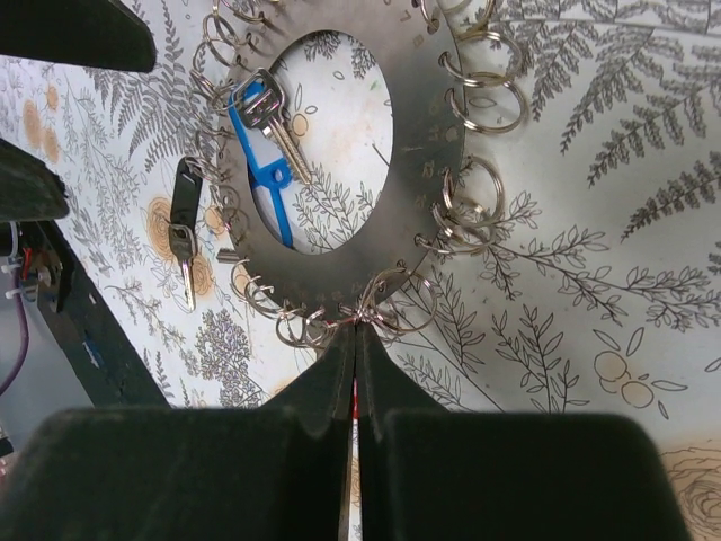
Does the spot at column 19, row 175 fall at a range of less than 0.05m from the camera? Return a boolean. False
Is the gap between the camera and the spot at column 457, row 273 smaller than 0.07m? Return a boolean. False
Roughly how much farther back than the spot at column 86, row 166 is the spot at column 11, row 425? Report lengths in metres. 0.329m.
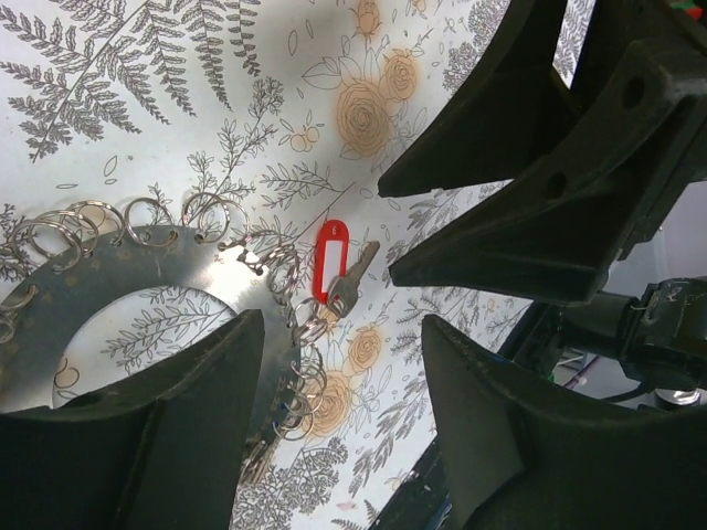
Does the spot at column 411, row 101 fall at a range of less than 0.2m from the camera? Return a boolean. False
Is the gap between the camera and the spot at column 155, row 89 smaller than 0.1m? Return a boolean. False
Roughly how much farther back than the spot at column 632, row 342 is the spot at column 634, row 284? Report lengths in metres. 0.216m.
